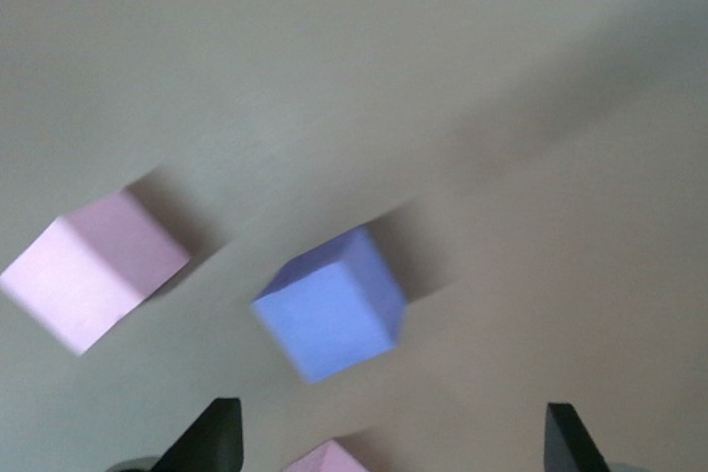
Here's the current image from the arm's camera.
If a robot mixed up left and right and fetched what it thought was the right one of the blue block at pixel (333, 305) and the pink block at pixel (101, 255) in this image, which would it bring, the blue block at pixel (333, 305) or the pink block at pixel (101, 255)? The pink block
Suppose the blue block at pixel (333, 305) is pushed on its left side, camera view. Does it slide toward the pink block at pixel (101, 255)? No
